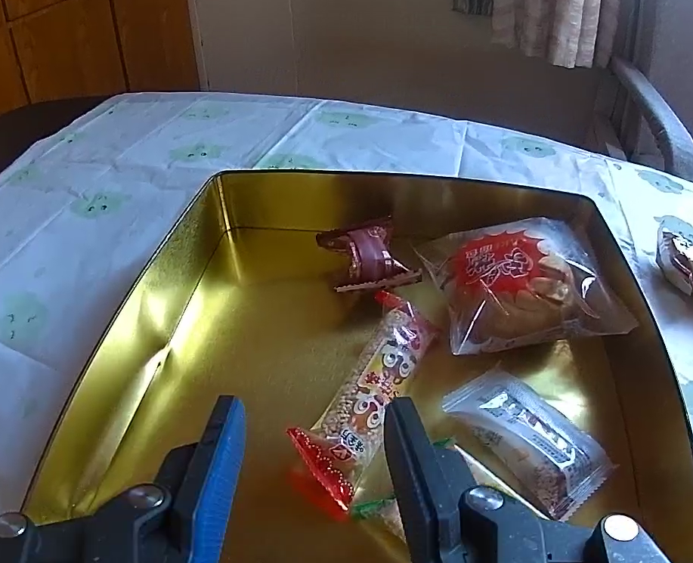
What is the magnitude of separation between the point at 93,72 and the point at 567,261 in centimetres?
141.1

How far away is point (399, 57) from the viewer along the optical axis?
1.347 metres

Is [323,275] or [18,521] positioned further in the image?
[323,275]

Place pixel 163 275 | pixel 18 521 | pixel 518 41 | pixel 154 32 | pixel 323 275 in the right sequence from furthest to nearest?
1. pixel 154 32
2. pixel 518 41
3. pixel 323 275
4. pixel 163 275
5. pixel 18 521

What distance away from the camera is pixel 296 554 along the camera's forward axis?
179mm

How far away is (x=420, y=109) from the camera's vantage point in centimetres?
143.5

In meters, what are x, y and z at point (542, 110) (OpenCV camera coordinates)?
(0.613, -0.523, 1.274)

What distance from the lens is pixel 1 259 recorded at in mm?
336

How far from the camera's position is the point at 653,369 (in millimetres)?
199

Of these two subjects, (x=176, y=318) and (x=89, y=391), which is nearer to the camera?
(x=89, y=391)

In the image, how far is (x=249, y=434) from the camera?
225 millimetres

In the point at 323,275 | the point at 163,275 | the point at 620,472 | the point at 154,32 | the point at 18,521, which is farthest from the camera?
the point at 154,32

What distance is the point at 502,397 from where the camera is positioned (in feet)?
0.734

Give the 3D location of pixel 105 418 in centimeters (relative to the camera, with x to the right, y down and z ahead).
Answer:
(-12.1, 6.9, 20.4)

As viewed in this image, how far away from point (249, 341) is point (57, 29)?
1248 millimetres

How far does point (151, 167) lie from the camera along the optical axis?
44.2 cm

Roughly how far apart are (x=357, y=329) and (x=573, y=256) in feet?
0.444

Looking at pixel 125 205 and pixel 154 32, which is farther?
pixel 154 32

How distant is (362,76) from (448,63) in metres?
0.295

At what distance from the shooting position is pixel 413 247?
0.322 meters

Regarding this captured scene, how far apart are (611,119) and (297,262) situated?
1.221 m

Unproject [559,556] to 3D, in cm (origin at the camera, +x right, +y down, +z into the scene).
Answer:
(3.9, 4.9, 6.6)

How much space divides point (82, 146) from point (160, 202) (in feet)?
0.737
